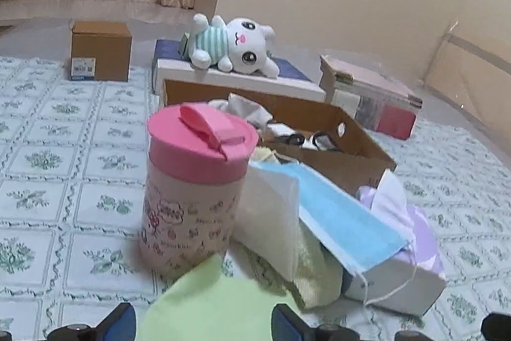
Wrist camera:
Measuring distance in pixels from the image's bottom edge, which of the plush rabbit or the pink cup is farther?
The plush rabbit.

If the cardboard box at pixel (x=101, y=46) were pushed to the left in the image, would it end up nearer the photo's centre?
No.

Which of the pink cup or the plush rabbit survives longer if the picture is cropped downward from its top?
The pink cup.

